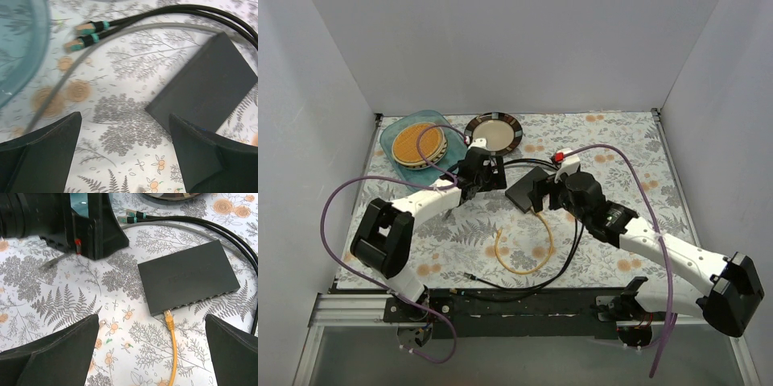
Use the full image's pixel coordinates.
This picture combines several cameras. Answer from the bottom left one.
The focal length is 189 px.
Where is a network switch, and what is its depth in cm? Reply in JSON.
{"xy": [189, 276], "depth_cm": 33.2}
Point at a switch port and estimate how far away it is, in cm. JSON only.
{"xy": [166, 310], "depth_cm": 32.4}
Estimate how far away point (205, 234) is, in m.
0.373
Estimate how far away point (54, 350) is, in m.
0.084
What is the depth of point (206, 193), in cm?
41.2
